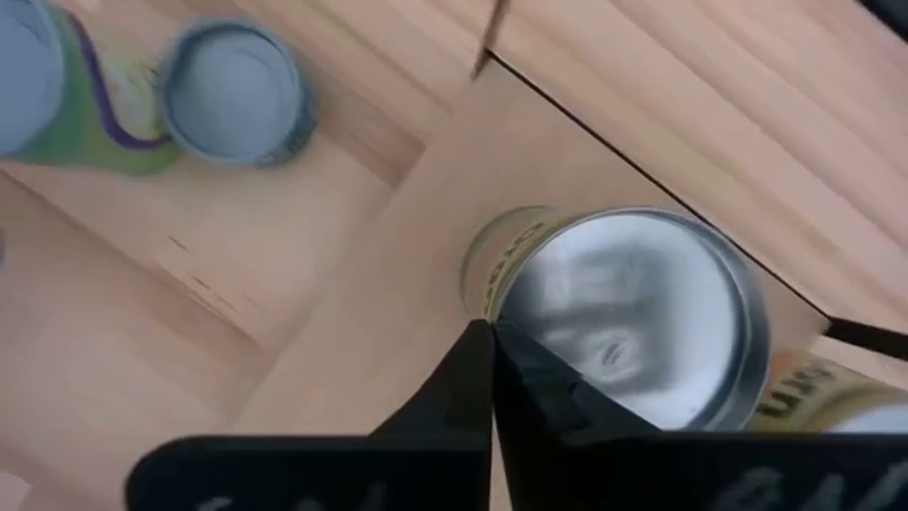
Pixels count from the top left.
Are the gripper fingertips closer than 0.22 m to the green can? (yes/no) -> Yes
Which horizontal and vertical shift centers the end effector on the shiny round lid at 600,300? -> That's 0.029 m right and 0.003 m up.
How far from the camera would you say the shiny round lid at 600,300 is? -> Estimated at 0.121 m.
